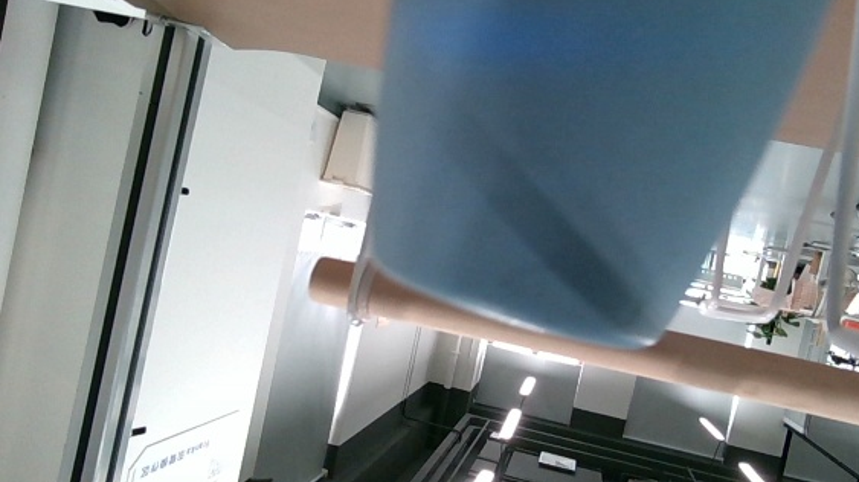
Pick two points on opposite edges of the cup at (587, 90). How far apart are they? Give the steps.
Real span ≈ 7.7 cm
Endpoints: (386, 51), (775, 127)
Span in pixels = √((775 − 386)² + (127 − 51)²) = 396 px
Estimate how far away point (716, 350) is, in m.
0.152
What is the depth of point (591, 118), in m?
0.102
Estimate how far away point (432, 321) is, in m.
0.157
